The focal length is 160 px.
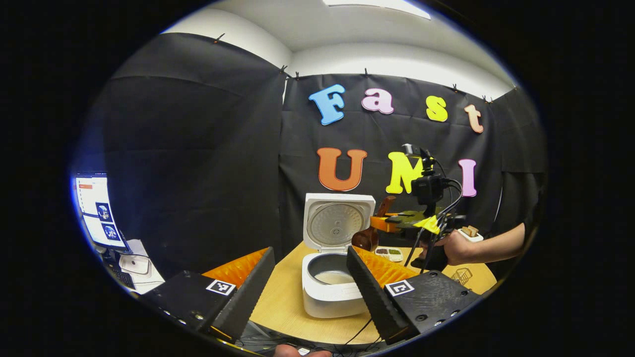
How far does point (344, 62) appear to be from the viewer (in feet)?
2.99

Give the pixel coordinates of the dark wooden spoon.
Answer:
[366,239]

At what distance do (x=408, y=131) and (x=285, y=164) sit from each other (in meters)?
0.83

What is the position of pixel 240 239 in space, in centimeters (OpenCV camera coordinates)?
(-43.9, 38.3, 78.8)

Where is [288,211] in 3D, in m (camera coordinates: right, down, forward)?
(-0.188, 0.235, 1.031)

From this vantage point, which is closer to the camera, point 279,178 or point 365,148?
point 365,148

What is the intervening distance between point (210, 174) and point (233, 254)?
0.53 meters

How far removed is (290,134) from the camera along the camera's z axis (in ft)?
3.28

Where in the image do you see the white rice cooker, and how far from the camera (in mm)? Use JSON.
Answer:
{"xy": [330, 292], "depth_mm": 258}

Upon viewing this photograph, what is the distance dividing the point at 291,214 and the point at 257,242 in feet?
1.03

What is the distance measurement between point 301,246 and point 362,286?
0.72 meters

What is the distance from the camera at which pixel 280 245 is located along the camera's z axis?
1068 millimetres

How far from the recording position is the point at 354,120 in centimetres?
91.2

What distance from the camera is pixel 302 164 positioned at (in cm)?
100.1

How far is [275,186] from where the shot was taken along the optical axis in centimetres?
101.0

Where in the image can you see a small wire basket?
[461, 275]

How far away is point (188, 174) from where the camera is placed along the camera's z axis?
1.729 ft

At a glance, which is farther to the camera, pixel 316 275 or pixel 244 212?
pixel 244 212

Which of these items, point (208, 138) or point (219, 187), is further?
point (219, 187)

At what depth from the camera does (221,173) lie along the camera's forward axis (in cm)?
68.0

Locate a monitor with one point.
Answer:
(96, 210)
